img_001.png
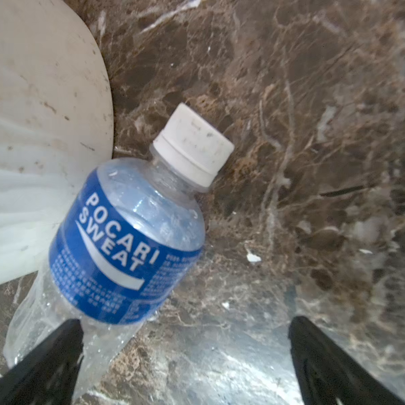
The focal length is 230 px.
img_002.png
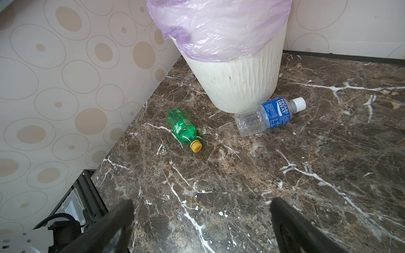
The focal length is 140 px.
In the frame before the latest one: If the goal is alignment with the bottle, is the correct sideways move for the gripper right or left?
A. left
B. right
A. left
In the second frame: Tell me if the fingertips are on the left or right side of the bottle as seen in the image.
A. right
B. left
B. left
